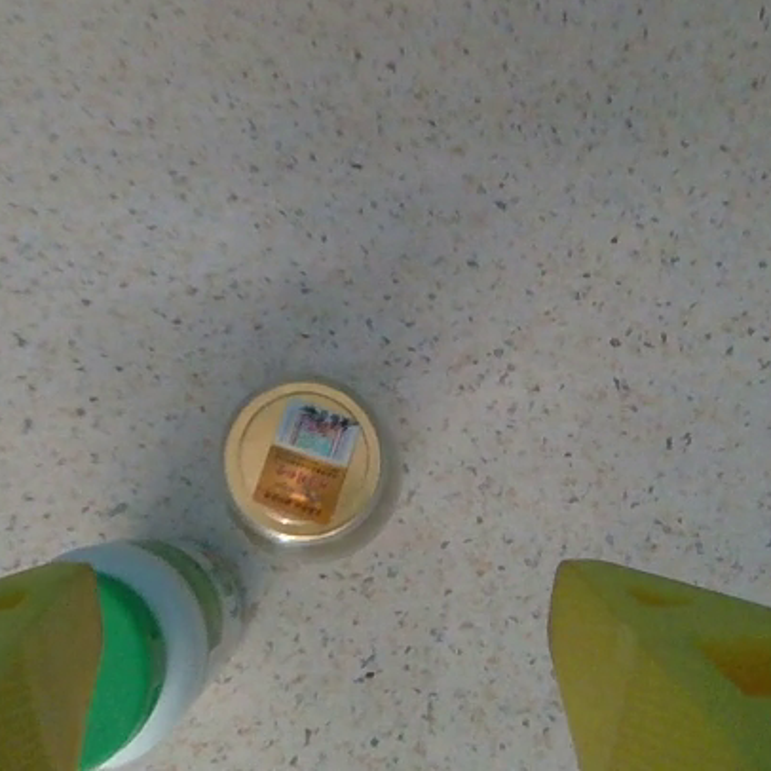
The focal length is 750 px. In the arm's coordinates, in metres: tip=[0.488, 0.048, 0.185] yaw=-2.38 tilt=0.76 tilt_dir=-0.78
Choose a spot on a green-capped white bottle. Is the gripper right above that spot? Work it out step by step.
Green-capped white bottle: pixel (143, 667)
Spot straight below the gripper: (338, 569)
Offset right in the image ≈ -0.038 m
Offset up in the image ≈ -0.017 m
Image right, in the arm's axes = (cos(yaw), sin(yaw)) = (cos(-2.38), sin(-2.38)) = (-0.724, -0.690)
Image up, in the arm's axes = (-sin(yaw), cos(yaw)) = (0.690, -0.724)
Move = offset right · image right + offset up · image up = -0.038 · (-0.724, -0.690) + (-0.017) · (0.690, -0.724) = (0.016, 0.039) m
New position = tip + move = (0.488, 0.048) + (0.016, 0.039) = (0.504, 0.087) m
Length of the move = √(0.016² + 0.039²) = 0.042 m
Lined up (within 0.02 m)? 0.042 ≥ 0.02, so no
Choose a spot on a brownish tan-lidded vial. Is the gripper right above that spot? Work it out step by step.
Brownish tan-lidded vial: pixel (306, 464)
Spot straight below the gripper: (338, 569)
Offset right in the image ≈ -0.006 m
Offset up in the image ≈ 0.025 m
Image right, in the arm's axes = (cos(yaw), sin(yaw)) = (cos(-2.38), sin(-2.38)) = (-0.724, -0.690)
Image up, in the arm's axes = (-sin(yaw), cos(yaw)) = (0.690, -0.724)
Move = offset right · image right + offset up · image up = -0.006 · (-0.724, -0.690) + 0.025 · (0.690, -0.724) = (0.022, -0.014) m
New position = tip + move = (0.488, 0.048) + (0.022, -0.014) = (0.510, 0.034) m
Length of the move = √(0.022² + (-0.014)²) = 0.026 m
Lined up (within 0.02 m)? 0.026 ≥ 0.02, so no
